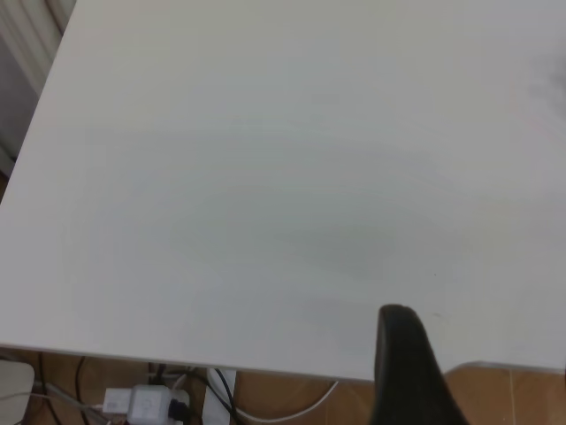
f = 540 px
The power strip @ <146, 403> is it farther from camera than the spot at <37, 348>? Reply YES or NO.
YES.

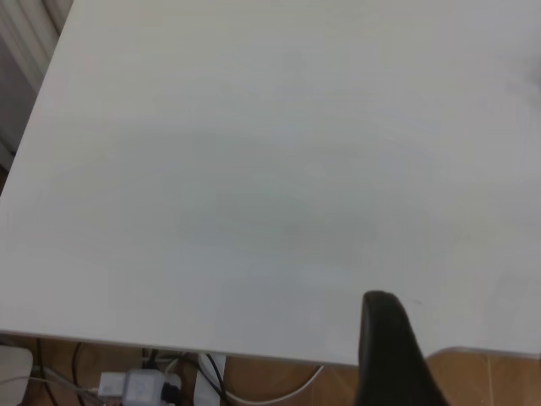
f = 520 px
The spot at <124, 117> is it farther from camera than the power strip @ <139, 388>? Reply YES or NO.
NO.

